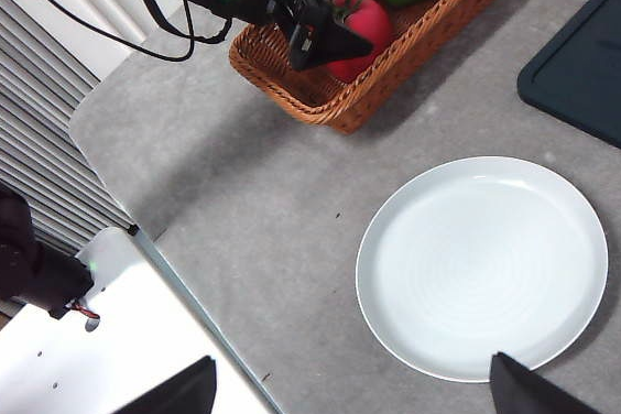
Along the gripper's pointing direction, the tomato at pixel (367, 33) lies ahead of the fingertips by 0.390 m.
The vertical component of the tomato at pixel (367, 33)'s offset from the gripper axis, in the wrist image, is 0.092 m up.
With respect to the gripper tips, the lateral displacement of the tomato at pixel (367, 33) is 0.012 m right.
